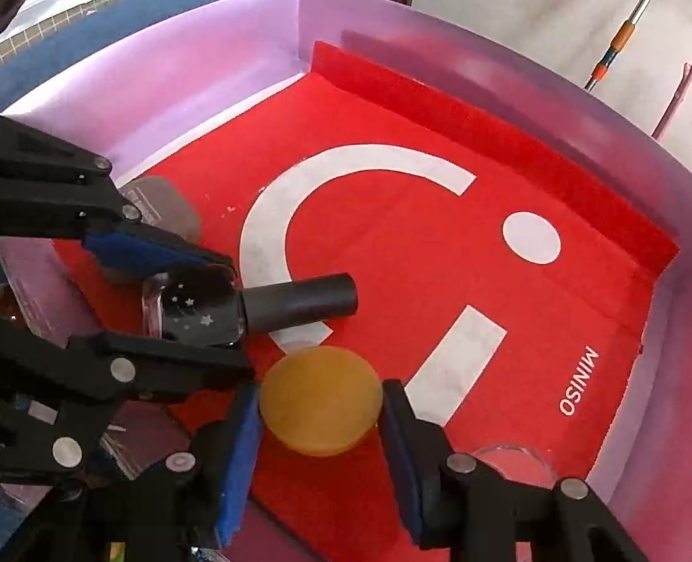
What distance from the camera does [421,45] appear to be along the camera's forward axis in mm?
191

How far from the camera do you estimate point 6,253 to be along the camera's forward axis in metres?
0.111

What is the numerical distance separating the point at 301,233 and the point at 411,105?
110mm

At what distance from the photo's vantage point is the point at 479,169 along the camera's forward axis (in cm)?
20.1

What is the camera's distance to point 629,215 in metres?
0.162

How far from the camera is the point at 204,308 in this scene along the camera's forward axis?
0.123 meters

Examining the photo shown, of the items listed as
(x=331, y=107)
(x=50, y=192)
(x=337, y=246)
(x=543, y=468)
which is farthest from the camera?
(x=331, y=107)

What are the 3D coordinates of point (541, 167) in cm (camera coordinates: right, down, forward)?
(10.6, -6.1, 18.4)

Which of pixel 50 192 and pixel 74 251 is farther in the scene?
pixel 74 251

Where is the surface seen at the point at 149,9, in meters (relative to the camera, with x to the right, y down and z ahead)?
(-0.242, -0.350, 0.357)

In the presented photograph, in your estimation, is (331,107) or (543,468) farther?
(331,107)

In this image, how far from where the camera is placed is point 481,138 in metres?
0.198

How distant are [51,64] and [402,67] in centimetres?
38.0

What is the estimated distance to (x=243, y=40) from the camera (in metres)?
0.213

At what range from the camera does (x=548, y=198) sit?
0.190 meters

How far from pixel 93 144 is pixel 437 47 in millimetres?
202

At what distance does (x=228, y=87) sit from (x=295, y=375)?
205mm

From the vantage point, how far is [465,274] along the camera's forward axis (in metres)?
0.166

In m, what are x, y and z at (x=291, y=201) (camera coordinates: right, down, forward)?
(-0.026, -0.038, 0.181)

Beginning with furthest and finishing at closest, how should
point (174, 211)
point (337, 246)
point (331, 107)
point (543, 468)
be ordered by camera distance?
point (331, 107) → point (337, 246) → point (174, 211) → point (543, 468)

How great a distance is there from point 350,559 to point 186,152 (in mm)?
210

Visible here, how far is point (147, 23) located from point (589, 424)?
0.515 m

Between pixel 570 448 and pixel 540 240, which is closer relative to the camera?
pixel 570 448
